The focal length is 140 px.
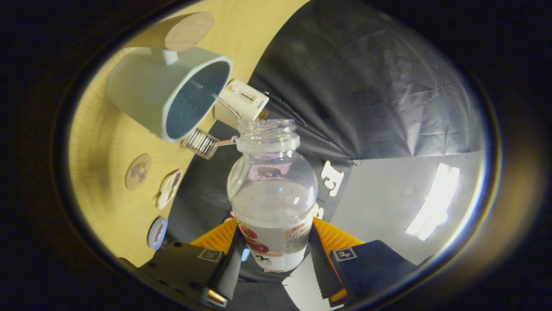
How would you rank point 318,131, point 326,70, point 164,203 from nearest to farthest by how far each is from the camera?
1. point 164,203
2. point 326,70
3. point 318,131

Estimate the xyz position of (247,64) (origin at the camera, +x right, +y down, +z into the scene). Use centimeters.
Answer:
(-12.5, -43.4, 41.7)

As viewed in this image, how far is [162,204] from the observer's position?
0.323 meters

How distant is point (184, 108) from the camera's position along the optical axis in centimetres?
9.1

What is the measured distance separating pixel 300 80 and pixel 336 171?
102.9cm

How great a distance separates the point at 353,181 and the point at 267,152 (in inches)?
65.79

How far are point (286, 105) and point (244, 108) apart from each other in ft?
2.334

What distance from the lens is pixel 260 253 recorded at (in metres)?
0.098

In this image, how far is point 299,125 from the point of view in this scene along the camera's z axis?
1151 millimetres

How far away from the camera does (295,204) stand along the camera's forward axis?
8.4cm

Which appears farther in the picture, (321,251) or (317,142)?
(317,142)

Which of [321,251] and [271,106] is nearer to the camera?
[321,251]

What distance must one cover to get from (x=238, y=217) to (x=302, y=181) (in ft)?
0.178

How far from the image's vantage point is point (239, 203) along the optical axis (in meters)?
0.087

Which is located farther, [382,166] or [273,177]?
[382,166]

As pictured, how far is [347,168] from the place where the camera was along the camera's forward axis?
149.2 cm

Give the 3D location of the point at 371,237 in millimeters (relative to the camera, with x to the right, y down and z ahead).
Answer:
(1052, 998, 1106)

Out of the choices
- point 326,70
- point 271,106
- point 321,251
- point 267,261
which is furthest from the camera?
point 271,106

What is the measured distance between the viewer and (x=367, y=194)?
4.379 ft

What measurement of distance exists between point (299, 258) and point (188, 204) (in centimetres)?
77.6

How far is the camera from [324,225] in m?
0.112

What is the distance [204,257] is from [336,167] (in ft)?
4.770

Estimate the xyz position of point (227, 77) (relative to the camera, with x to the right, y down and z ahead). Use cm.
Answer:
(-4.8, -8.7, 10.1)
